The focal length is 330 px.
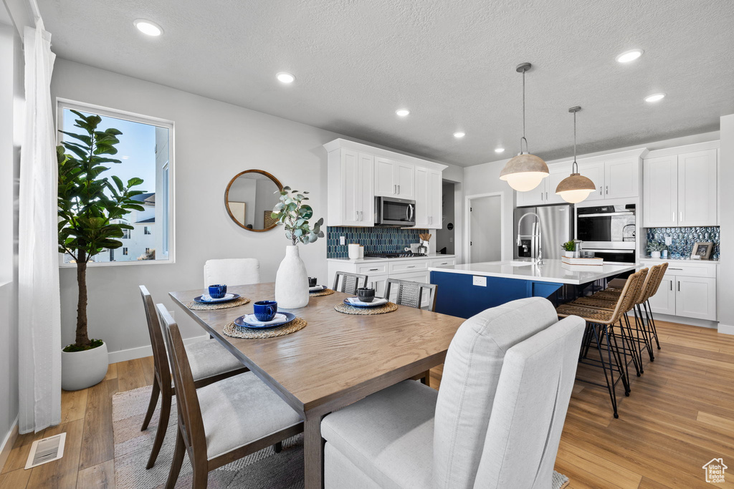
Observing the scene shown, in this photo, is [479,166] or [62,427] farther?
[479,166]

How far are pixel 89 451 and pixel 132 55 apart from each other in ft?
9.13

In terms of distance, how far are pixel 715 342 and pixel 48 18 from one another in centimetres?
651

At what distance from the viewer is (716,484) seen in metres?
1.49

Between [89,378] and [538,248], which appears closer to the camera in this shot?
[89,378]

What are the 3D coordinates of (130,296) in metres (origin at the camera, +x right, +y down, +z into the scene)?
(-2.13, 0.47, 2.99)

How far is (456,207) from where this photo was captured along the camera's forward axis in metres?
6.68

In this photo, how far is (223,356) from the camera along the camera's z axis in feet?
5.81

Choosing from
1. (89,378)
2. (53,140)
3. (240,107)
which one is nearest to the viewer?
(53,140)

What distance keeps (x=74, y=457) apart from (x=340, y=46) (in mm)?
3017

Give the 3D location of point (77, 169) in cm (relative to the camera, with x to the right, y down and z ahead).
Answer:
(-206, -54, 237)

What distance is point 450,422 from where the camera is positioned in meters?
0.77

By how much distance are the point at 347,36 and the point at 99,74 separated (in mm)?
2219

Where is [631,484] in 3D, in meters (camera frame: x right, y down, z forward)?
(1.19, 1.08, 1.49)

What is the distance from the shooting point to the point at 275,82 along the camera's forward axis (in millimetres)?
3098

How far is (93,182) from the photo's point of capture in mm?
2490

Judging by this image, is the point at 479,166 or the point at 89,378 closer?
the point at 89,378

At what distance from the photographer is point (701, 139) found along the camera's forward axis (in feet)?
14.5

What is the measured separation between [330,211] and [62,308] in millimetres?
2814

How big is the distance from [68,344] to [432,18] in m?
3.76

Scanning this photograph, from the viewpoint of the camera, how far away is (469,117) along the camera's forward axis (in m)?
3.94

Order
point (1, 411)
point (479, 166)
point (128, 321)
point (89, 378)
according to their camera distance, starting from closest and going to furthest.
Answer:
point (1, 411) < point (89, 378) < point (128, 321) < point (479, 166)

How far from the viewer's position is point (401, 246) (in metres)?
5.61
